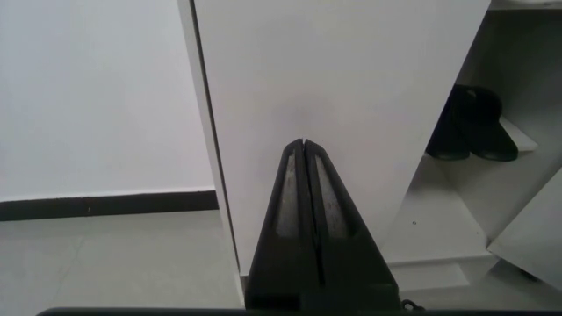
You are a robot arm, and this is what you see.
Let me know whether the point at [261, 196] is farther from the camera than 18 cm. yes
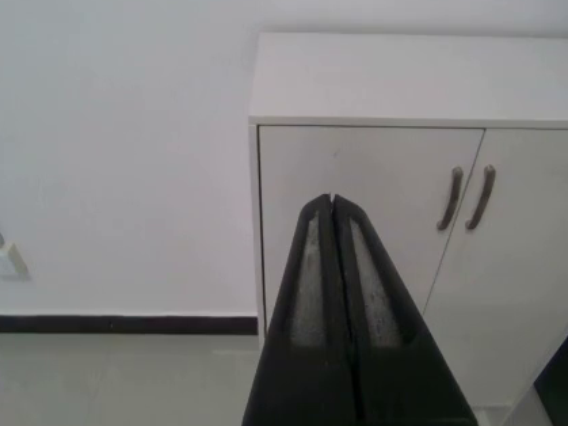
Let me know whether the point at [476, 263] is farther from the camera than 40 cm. yes
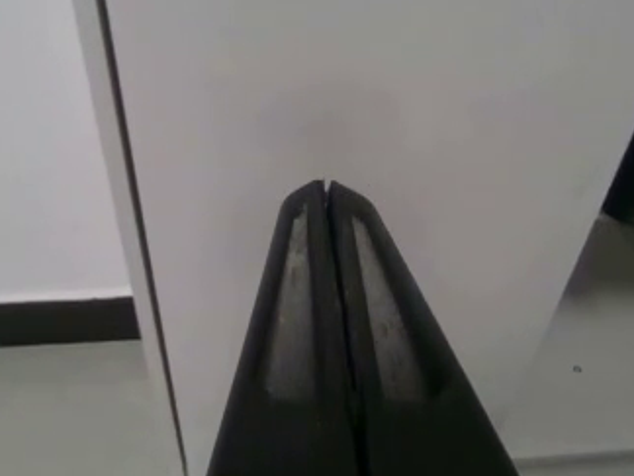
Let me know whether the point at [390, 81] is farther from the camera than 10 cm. yes
